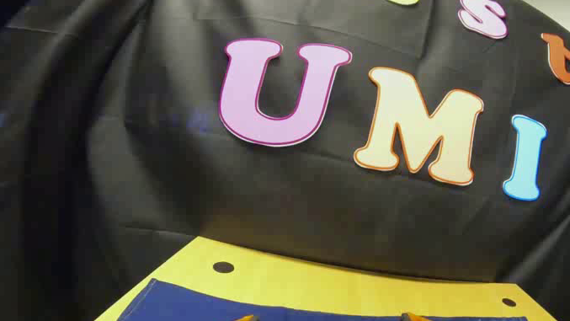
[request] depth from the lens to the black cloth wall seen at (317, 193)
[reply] 0.610 m.
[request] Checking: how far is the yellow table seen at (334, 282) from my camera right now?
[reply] 0.546 m.
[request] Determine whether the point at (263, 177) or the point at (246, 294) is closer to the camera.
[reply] The point at (246, 294).
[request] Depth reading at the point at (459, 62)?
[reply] 0.532 m.
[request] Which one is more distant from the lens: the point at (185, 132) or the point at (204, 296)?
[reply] The point at (185, 132).
